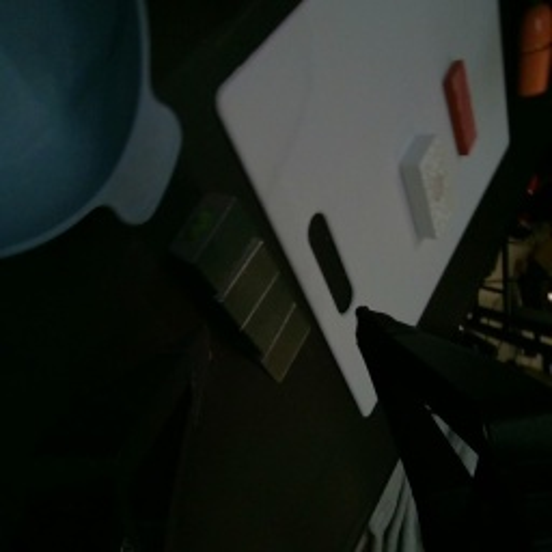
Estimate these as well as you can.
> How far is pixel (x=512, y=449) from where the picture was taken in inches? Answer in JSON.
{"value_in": 2.8}
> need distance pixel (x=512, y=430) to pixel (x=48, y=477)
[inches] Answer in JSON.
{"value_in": 3.9}
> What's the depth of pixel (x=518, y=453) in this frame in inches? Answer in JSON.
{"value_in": 2.8}
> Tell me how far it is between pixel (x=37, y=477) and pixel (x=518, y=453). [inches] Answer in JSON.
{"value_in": 4.0}
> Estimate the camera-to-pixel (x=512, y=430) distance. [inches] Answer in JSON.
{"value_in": 2.8}
